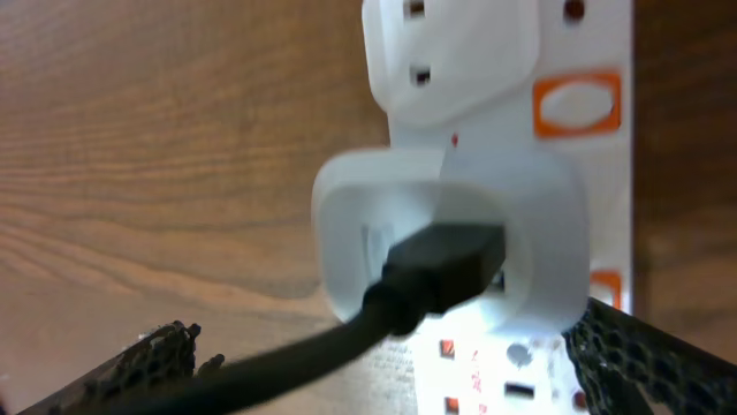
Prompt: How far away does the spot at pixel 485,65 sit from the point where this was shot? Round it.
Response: 0.10 metres.

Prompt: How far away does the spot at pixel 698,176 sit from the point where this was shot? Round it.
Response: 0.11 metres.

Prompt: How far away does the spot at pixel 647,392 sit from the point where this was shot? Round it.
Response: 0.06 metres.

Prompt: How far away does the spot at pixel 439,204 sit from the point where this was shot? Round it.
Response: 0.08 metres.

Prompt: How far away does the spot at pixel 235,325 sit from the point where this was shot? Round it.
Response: 0.21 metres.

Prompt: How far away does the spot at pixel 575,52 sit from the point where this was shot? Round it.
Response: 0.09 metres.

